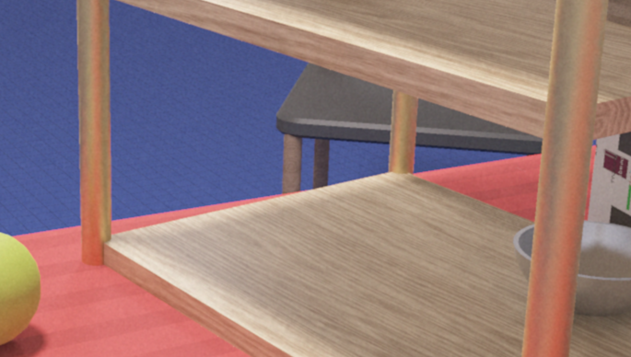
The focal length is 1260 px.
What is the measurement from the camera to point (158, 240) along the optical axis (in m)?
0.84

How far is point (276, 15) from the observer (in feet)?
2.17

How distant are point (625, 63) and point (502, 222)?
325 millimetres

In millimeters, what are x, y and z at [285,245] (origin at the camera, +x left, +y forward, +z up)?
(20, 839, -44)

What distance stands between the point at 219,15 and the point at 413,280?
0.22m

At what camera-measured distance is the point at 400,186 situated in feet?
3.16

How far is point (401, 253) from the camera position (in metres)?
0.83

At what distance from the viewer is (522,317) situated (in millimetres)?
742

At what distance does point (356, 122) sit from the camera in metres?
1.85

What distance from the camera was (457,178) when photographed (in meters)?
1.04

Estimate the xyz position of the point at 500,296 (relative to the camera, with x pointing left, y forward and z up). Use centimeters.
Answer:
(-11.3, 77.1, -7.2)

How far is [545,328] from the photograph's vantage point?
1.712 ft

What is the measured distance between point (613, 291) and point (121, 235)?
0.33 meters

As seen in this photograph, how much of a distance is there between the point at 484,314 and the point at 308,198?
0.730 feet

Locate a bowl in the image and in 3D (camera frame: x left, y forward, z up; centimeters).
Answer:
(611, 260), at (-18.6, 79.4, -5.2)
